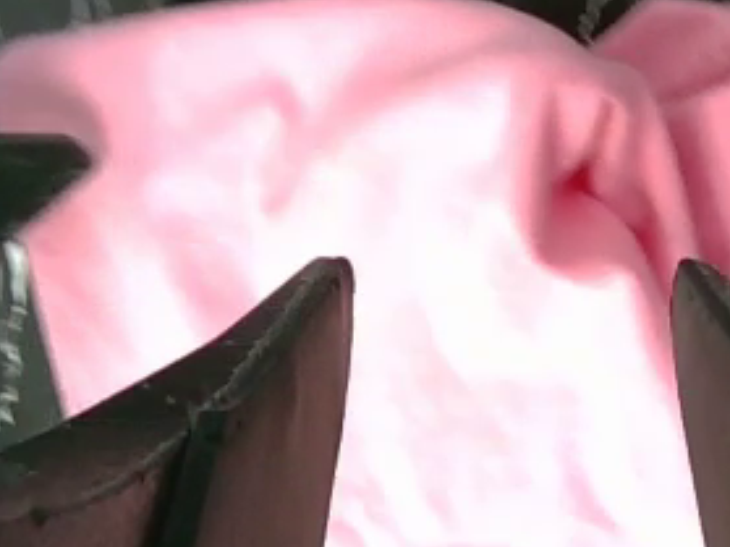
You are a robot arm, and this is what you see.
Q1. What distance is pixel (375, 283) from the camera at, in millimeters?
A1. 264 millimeters

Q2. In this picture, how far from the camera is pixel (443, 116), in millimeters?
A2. 215 millimeters

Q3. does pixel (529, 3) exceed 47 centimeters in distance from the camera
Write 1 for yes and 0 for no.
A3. 0

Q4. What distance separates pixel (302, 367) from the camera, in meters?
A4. 0.120 meters

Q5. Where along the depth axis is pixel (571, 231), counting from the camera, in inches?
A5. 7.7 inches

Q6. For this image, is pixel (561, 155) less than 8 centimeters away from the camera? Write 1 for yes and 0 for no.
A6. 0

